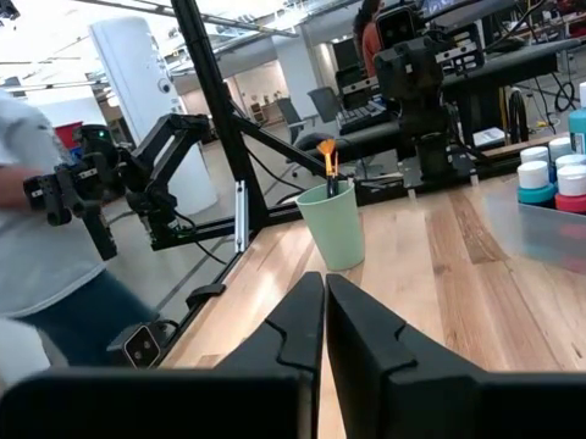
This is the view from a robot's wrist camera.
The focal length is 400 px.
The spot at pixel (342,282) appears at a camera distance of 9.7 centimetres.
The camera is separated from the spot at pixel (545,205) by 40.4 centimetres.
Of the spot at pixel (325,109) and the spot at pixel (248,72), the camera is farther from the spot at pixel (248,72).
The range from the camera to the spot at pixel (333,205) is 50.5 centimetres.
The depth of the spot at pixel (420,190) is 72.9 centimetres.
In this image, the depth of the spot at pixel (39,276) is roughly 84.9 centimetres.
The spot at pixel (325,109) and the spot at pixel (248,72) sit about 171.3 centimetres from each other.
